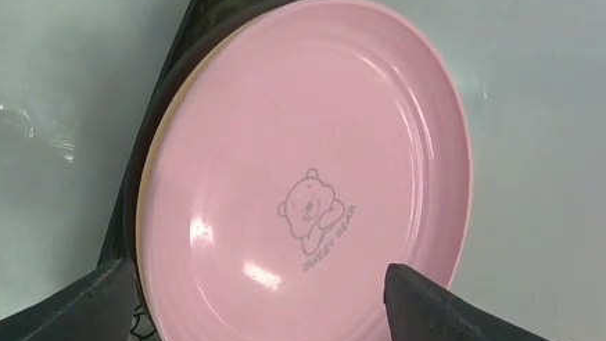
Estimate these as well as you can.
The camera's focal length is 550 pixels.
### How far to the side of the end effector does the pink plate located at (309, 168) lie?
right by 0.023 metres

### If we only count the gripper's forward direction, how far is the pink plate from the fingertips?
0.097 metres

